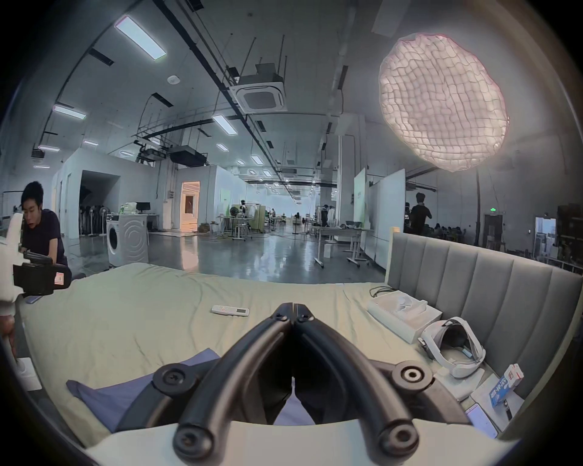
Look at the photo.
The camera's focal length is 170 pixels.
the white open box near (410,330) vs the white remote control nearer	The white open box
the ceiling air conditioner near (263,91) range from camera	253.3 cm
